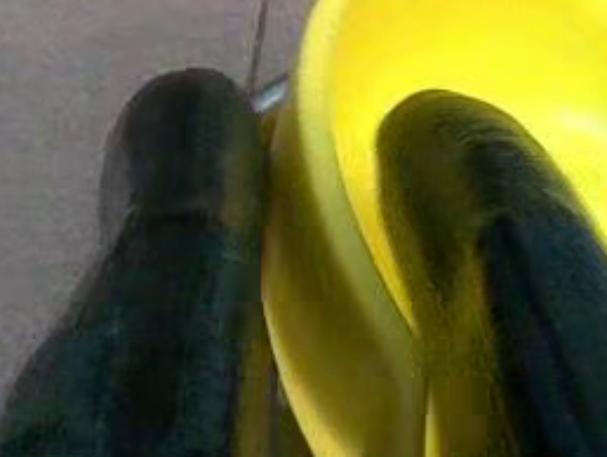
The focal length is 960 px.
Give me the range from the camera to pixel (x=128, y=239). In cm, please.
approx. 7.4 cm
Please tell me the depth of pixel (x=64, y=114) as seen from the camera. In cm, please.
approx. 19.3 cm
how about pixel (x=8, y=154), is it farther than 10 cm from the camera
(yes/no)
yes
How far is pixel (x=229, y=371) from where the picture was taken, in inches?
approx. 2.5 in
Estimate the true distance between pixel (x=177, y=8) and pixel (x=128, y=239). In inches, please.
approx. 6.0 in
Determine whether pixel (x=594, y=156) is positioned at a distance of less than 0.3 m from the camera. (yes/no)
yes
